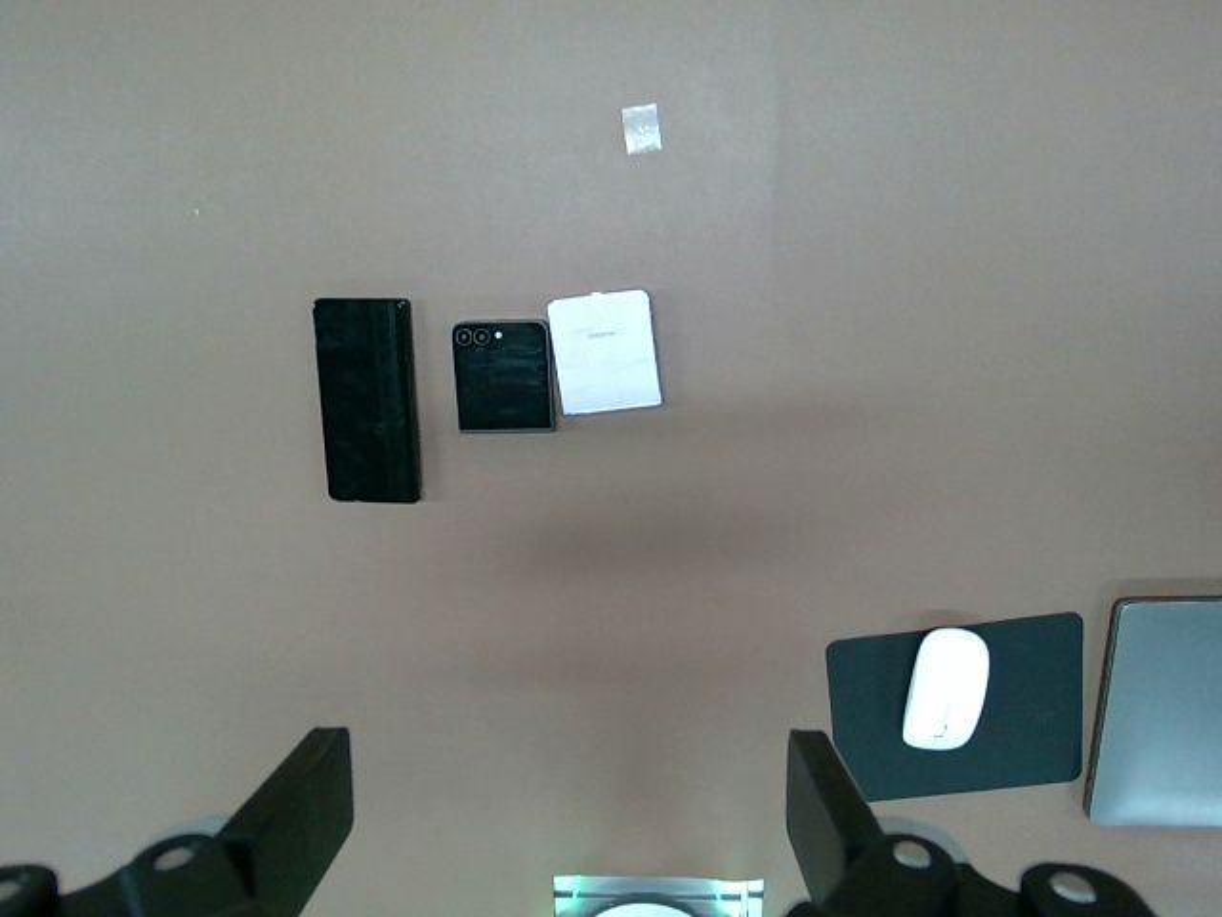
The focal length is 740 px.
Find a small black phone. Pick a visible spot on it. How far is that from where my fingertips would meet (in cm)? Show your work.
Where the fingertips would meet: pixel (570, 746), depth: about 16.4 cm
Small black phone: pixel (503, 354), depth: about 54.6 cm
Ahead = object depth - fingertip depth = 54.6 - 16.4 = 38.2 cm
Right of the fingertips: about -7.4 cm
Down from the fingertips: about -14.5 cm
Straight-line distance = sqrt(ahead^2 + right^2 + down^2) = sqrt(38.2^2 + (-7.4)^2 + (-14.5)^2) = 41.5 cm
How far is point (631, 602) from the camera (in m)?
0.605
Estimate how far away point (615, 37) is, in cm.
49.0
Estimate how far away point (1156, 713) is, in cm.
60.3
